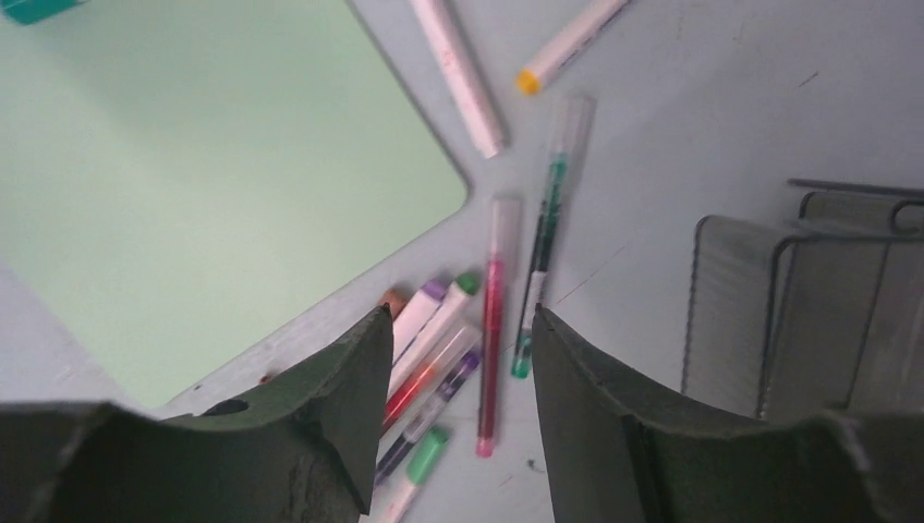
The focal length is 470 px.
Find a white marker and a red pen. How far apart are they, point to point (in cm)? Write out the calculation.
White marker: at (447, 48), depth ≈ 20.5 cm
Red pen: at (505, 209), depth ≈ 22.9 cm
Gap across the image ≈ 7.3 cm
Depth gap = 22.9 − 20.5 = 2.4 cm
Straight-line distance = √(gap across the image² + depth gap²) = √(7.3² + 2.4²) = 7.7 cm
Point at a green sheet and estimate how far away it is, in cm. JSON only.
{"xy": [226, 166], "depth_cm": 22.7}
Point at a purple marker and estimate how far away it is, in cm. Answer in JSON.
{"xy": [437, 400], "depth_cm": 25.1}
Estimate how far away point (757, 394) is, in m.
0.139
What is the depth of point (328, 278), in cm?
23.9
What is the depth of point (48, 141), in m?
0.224
